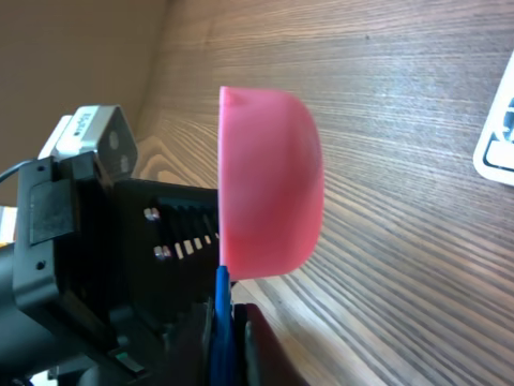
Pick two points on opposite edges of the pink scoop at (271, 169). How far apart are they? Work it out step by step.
True span ≈ 6.5 cm
Edge pixels: (271, 90), (271, 275)
Span in pixels = 275 - 90 = 185 px
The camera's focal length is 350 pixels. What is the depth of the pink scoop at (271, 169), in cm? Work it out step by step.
Depth = focal length · true span / span in pixels = 350 · 6.5 / 185 = 12.3 cm
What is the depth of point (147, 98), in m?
0.767
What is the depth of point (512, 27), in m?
0.207
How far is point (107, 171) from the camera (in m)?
0.177
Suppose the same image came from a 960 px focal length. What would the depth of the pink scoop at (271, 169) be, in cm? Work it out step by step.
Depth = focal length · true span / span in pixels = 960 · 6.5 / 185 = 33.7 cm
